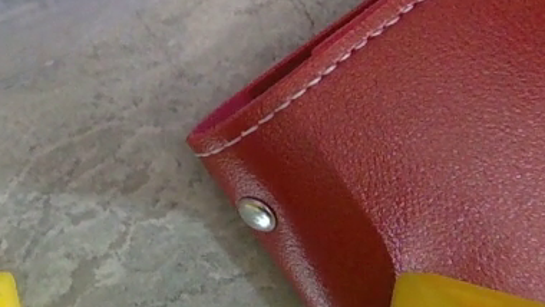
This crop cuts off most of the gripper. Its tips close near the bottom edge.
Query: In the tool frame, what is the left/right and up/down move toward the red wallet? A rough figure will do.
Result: 40 millimeters right, then 27 millimeters up
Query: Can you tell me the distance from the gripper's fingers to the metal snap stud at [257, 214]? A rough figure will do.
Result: 18 millimeters
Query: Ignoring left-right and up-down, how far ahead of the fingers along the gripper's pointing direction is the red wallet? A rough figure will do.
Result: 10 millimeters
